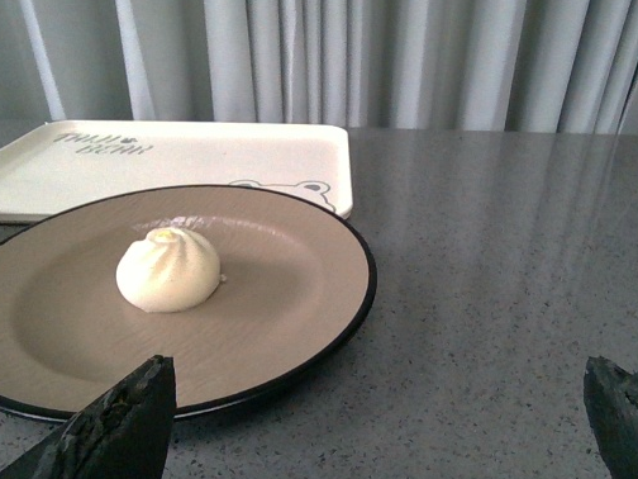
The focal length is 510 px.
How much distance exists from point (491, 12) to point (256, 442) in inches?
24.25

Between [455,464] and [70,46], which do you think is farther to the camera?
[70,46]

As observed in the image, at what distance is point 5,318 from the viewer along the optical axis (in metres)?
0.255

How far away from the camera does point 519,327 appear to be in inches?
12.32

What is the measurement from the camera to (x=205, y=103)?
733 millimetres

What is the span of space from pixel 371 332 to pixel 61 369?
0.170 meters

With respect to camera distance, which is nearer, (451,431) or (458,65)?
(451,431)

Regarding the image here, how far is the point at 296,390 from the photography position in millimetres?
265

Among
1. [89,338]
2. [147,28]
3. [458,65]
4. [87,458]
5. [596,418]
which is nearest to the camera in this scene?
[87,458]

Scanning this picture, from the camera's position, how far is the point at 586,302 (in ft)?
1.105

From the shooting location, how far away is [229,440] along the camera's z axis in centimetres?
23.6

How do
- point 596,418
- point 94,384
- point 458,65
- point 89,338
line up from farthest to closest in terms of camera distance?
1. point 458,65
2. point 89,338
3. point 94,384
4. point 596,418

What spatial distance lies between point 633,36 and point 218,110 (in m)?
0.549

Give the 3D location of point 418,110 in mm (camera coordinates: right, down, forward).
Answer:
(138, -178, 702)

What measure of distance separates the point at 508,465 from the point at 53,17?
0.702m

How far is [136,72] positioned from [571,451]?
0.653 metres

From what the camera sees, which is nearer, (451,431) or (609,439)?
(609,439)

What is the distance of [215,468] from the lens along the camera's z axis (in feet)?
0.729

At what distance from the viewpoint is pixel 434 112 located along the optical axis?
2.373 feet

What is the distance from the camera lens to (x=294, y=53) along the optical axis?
2.155 feet

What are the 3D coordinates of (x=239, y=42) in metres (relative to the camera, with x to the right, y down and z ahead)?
(-0.101, -0.252, 0.656)

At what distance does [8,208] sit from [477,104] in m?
0.585

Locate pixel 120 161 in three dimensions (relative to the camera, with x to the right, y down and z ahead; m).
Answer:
(-0.223, -0.087, 0.573)
